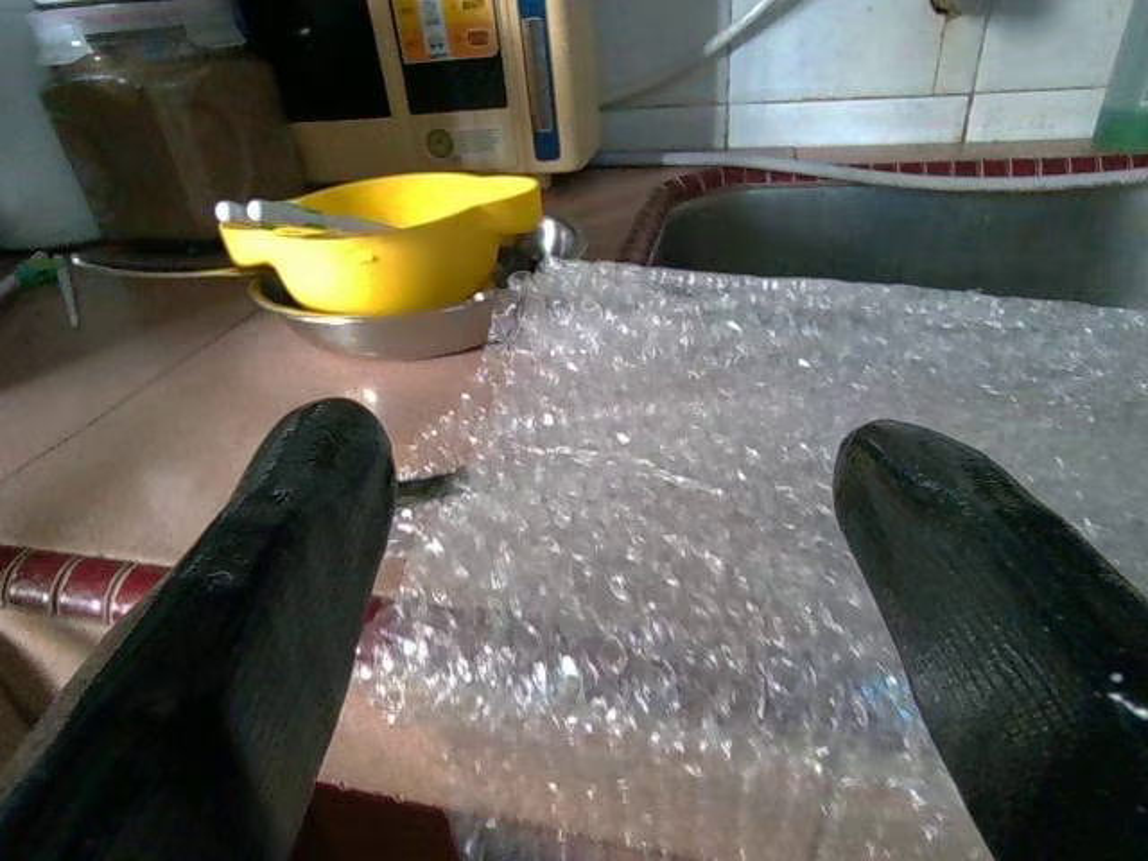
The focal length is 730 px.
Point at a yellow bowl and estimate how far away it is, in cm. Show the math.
Position in the image: (436, 260)
Edge pixels: (233, 261), (529, 231)
Span in the image = √((529 − 233)² + (261 − 231)²) = 298 px
Actual span ≈ 13.3 cm
Distance from the camera = focal length × actual span / span in the image = 730 × 13.3 / 298 = 32.6 cm
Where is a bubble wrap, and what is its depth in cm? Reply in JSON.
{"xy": [635, 650], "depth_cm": 16.2}
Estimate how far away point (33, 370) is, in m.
0.347
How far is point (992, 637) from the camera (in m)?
0.069
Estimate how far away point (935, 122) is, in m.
0.579
